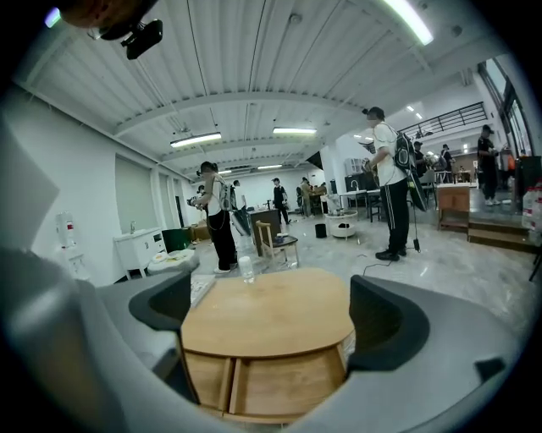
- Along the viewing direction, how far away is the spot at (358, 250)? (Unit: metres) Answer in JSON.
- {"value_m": 1.609}
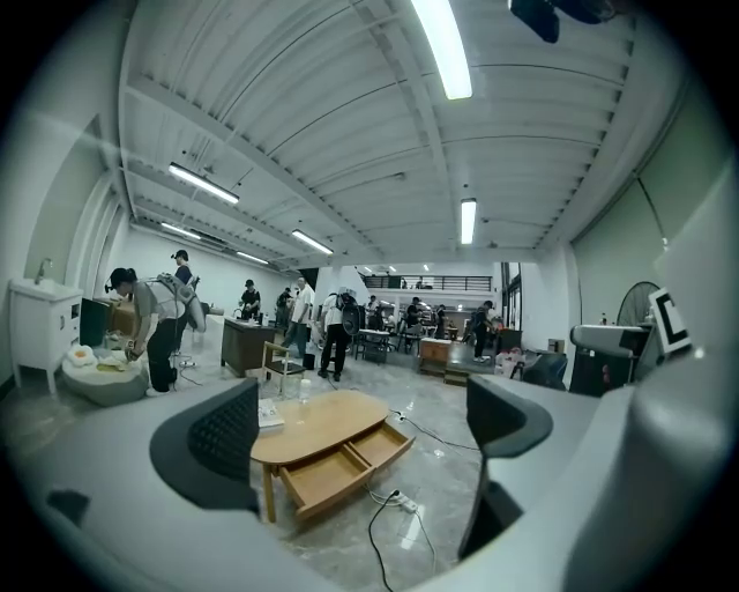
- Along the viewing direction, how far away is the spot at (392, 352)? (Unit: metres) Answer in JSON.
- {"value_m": 4.374}
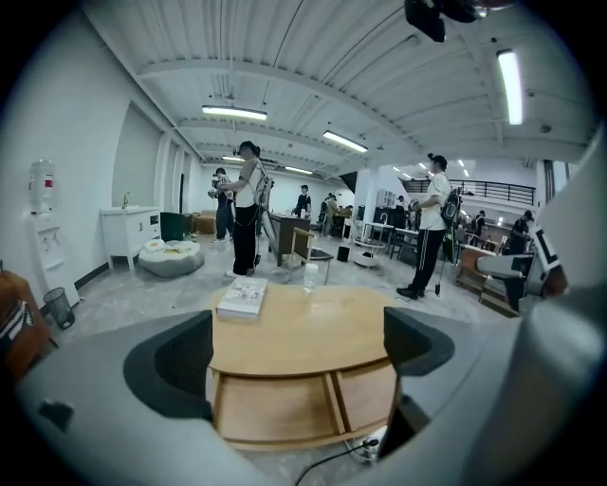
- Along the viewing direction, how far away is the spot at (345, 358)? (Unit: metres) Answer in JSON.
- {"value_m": 0.365}
